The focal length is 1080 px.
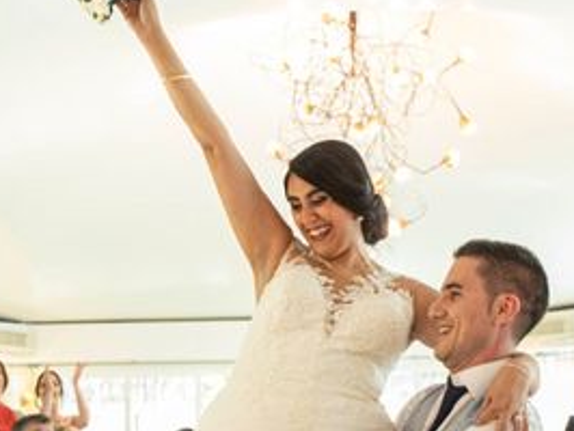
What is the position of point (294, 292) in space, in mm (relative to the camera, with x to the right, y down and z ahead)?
(14, 139, 1943)

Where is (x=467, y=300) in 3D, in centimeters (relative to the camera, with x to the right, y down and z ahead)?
(32, 15, 192)

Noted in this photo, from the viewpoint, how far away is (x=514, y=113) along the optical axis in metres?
7.36

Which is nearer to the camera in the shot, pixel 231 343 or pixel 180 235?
pixel 180 235

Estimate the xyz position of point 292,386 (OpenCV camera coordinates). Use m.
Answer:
(0.01, 0.29, 1.83)

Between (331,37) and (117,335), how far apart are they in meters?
8.13

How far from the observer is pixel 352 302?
6.34 ft

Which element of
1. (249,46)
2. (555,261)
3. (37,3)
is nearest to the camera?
(37,3)

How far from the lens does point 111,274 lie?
37.8ft

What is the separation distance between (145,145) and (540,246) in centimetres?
440

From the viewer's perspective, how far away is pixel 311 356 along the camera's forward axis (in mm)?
1857

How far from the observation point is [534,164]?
27.3 ft

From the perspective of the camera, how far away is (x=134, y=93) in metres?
6.80

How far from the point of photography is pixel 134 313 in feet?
43.8

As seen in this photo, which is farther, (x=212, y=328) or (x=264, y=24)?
(x=212, y=328)

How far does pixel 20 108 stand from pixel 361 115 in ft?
6.95

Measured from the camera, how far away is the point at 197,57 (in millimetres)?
6407

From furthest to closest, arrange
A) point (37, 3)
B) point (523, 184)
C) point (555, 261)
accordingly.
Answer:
point (555, 261) > point (523, 184) > point (37, 3)

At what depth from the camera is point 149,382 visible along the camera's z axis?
45.7 ft

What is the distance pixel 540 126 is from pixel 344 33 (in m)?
2.06

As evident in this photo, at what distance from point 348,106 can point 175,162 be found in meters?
2.02

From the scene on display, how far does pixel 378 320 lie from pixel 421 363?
1317 cm

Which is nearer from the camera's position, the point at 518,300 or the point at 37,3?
the point at 518,300
